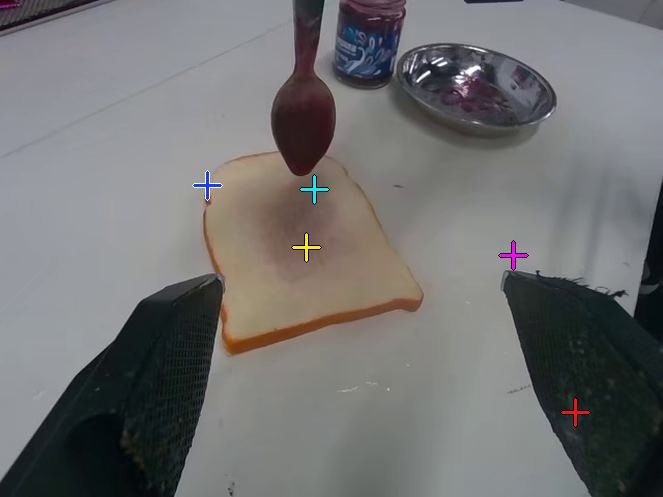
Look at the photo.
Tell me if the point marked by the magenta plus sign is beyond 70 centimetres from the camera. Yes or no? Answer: no
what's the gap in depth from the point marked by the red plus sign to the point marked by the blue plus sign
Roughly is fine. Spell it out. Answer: nineteen centimetres
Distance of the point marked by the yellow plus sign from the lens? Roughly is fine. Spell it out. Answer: twenty-four centimetres
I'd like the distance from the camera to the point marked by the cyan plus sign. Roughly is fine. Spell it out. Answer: twenty-six centimetres
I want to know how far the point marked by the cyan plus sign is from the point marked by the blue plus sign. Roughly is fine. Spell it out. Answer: seven centimetres
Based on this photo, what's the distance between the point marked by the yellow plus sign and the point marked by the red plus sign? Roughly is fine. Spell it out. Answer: eighteen centimetres
